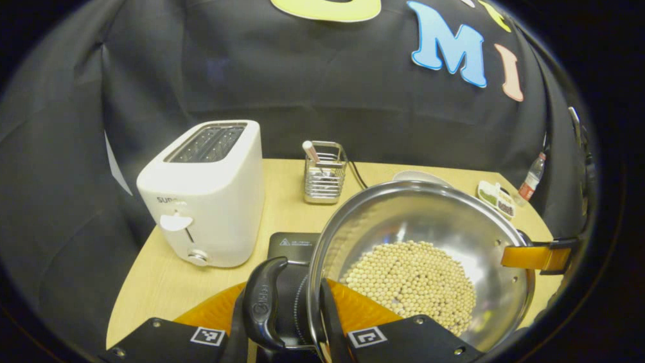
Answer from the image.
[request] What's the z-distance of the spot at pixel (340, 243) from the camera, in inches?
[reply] Around 7.8 inches.
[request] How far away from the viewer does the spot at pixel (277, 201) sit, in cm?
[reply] Roughly 44.3 centimetres from the viewpoint.
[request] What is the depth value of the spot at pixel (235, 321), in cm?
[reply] About 7.3 centimetres.
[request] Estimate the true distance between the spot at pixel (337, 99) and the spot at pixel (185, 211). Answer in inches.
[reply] About 20.3 inches.
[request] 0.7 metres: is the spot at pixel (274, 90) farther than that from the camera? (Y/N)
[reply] N
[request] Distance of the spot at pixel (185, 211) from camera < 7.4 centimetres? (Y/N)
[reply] N
